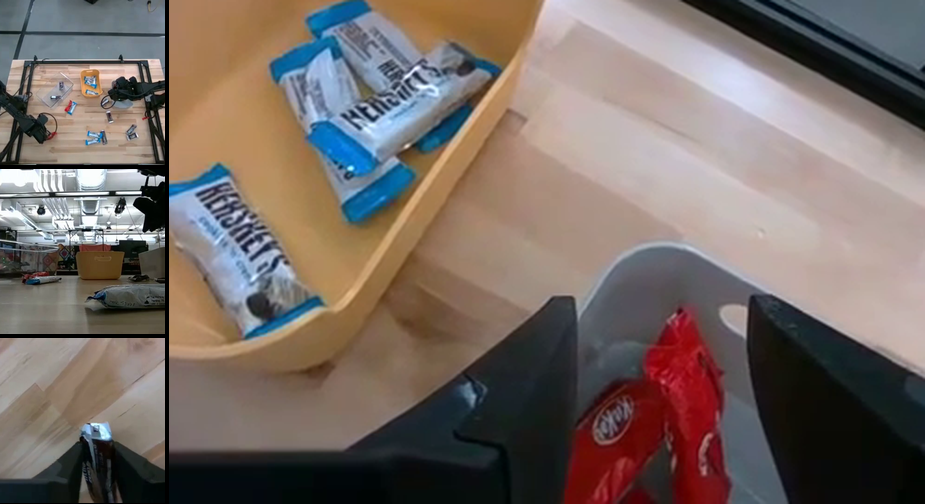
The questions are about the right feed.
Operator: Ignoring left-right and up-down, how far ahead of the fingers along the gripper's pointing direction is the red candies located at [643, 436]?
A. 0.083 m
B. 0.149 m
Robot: A. 0.083 m
